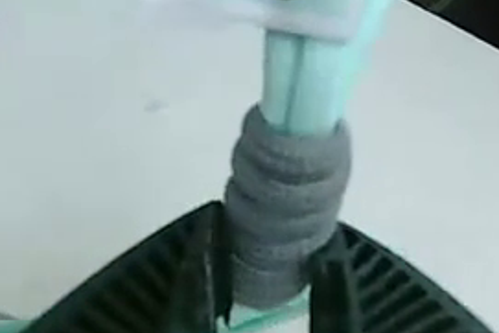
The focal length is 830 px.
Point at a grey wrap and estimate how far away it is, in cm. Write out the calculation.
Pixel: (290, 181)
Edge pixels: (225, 200), (335, 223)
Apparent size = sqrt((335 - 225)^2 + (223 - 200)^2) = 112 px
Real size: about 1.7 cm
Depth = focal length * real size / apparent size = 830 * 1.7 / 112 = 12.6 cm
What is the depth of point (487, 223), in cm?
44.7
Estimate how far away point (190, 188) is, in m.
0.446
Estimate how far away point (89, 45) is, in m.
0.524
